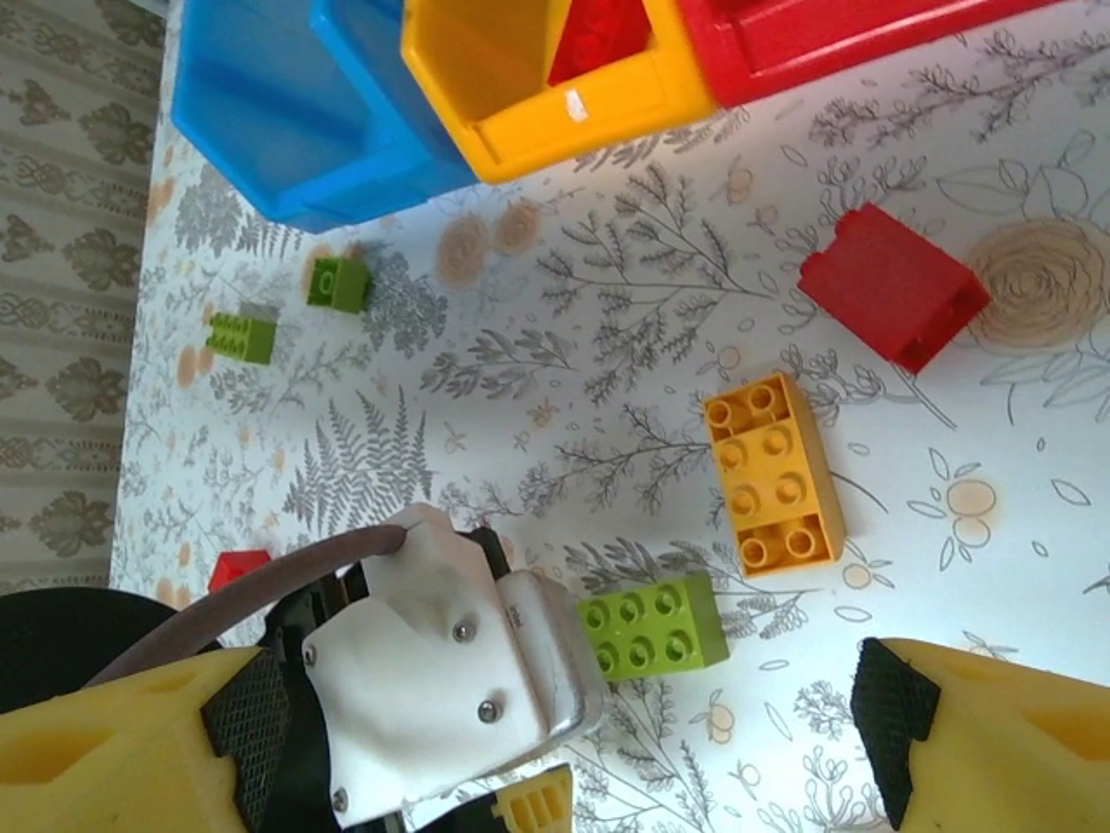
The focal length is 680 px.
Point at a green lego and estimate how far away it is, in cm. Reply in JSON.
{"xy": [661, 629], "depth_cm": 24.3}
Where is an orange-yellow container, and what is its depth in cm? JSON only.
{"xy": [479, 56], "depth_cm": 30.2}
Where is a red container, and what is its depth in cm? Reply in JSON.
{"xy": [760, 47], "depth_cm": 21.8}
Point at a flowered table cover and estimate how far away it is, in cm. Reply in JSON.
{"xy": [548, 330], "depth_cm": 31.9}
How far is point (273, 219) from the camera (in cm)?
39.4
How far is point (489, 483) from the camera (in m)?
0.334
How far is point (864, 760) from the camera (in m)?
0.213
